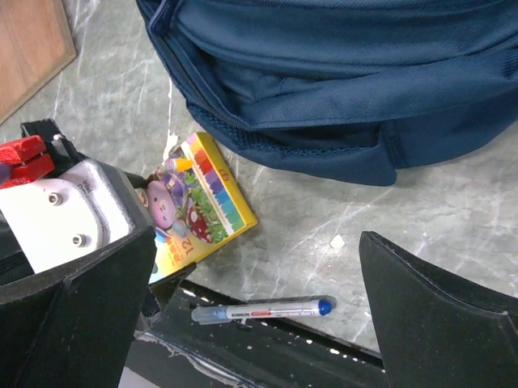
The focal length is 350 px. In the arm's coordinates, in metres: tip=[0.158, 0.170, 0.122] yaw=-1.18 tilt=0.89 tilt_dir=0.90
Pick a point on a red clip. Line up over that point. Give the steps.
Red clip: pixel (21, 153)
Going straight down, the gripper lands at: (347, 201)
Gap right in the image ≈ -0.065 m
Gap up in the image ≈ 0.036 m
Image right, in the arm's axes = (cos(yaw), sin(yaw)) = (cos(-1.18), sin(-1.18)) = (0.381, -0.925)
Image up, in the arm's axes = (-sin(yaw), cos(yaw)) = (0.925, 0.381)
Move = gap right × image right + gap up × image up = -0.065 × (0.381, -0.925) + 0.036 × (0.925, 0.381) = (0.009, 0.074) m
New position = tip + move = (0.158, 0.170) + (0.009, 0.074) = (0.167, 0.244) m
Length of the move = √(0.009² + 0.074²) = 0.075 m
Lined up before the move (within 0.02 m)? 0.075 ≥ 0.02, so no
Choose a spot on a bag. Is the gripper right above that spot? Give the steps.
Bag: pixel (347, 90)
Going straight down, the gripper lands at: (347, 201)
Gap right in the image ≈ 0.026 m
Gap up in the image ≈ 0.063 m
Image right, in the arm's axes = (cos(yaw), sin(yaw)) = (cos(-1.18), sin(-1.18)) = (0.381, -0.925)
Image up, in the arm's axes = (-sin(yaw), cos(yaw)) = (0.925, 0.381)
Move = gap right × image right + gap up × image up = 0.026 × (0.381, -0.925) + 0.063 × (0.925, 0.381) = (0.068, 0.000) m
New position = tip + move = (0.158, 0.170) + (0.068, 0.000) = (0.226, 0.170) m
Length of the move = √(0.068² + 0.000²) = 0.068 m
Lined up (within 0.02 m)? 0.068 ≥ 0.02, so no
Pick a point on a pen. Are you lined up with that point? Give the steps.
Pen: pixel (218, 314)
Going straight down, the gripper lands at: (347, 201)
Gap right in the image ≈ -0.106 m
Gap up in the image ≈ -0.105 m
Image right, in the arm's axes = (cos(yaw), sin(yaw)) = (cos(-1.18), sin(-1.18)) = (0.381, -0.925)
Image up, in the arm's axes = (-sin(yaw), cos(yaw)) = (0.925, 0.381)
Move = gap right × image right + gap up × image up = -0.106 × (0.381, -0.925) + (-0.105) × (0.925, 0.381) = (-0.138, 0.058) m
New position = tip + move = (0.158, 0.170) + (-0.138, 0.058) = (0.020, 0.228) m
Length of the move = √((-0.138)² + 0.058²) = 0.150 m
Lined up (within 0.02 m)? 0.150 ≥ 0.02, so no
